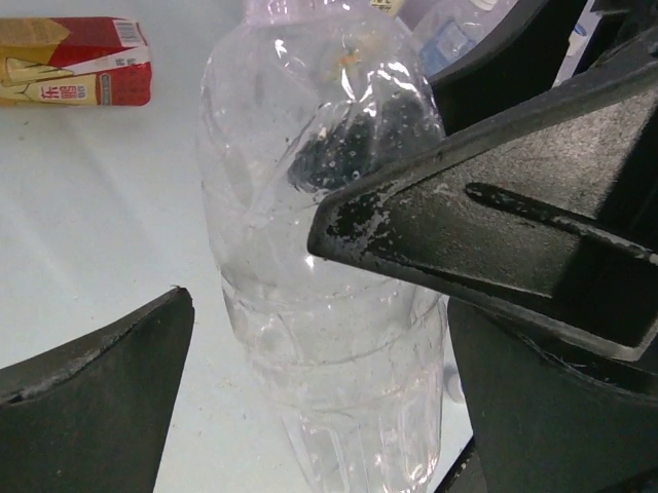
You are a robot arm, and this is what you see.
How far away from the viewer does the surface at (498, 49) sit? 0.14 m
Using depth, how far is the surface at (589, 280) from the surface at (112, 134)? 0.41 m
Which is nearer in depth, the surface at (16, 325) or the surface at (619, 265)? the surface at (619, 265)
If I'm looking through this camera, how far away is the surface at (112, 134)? 0.40 m
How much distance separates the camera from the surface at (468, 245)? 0.10 m
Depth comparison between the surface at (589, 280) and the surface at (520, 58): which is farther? the surface at (520, 58)
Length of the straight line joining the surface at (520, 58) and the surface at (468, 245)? 0.09 m
